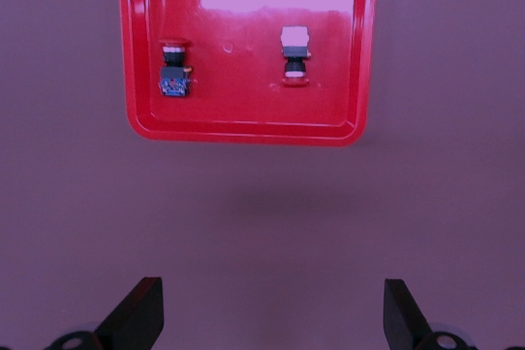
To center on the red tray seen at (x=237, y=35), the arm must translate left.
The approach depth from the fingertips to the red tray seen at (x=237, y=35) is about 14.8 inches.
